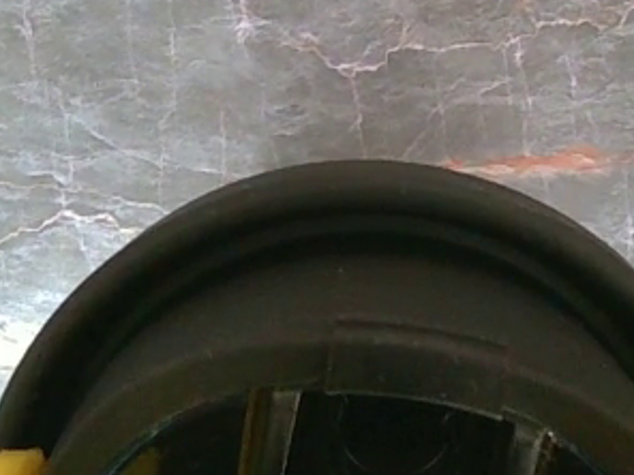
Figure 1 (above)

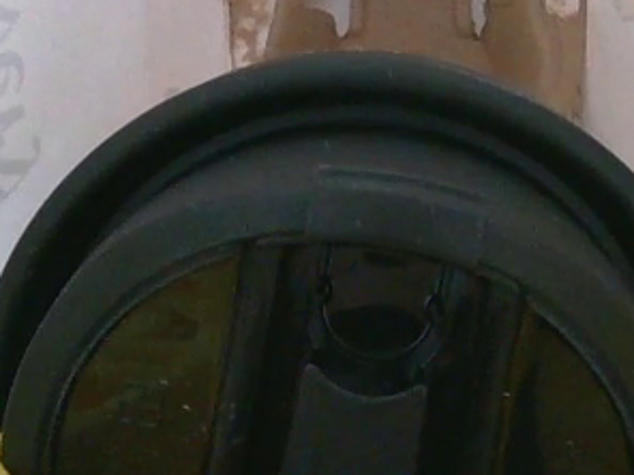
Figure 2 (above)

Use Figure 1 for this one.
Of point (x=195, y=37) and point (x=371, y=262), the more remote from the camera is point (x=195, y=37).
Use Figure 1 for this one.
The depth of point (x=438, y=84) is 19.1 centimetres.
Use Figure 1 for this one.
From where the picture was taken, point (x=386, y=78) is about 19.1 centimetres away.
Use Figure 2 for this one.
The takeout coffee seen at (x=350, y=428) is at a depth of 8.0 centimetres.
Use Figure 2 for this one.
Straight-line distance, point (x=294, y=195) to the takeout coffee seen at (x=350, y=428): 2.3 centimetres.
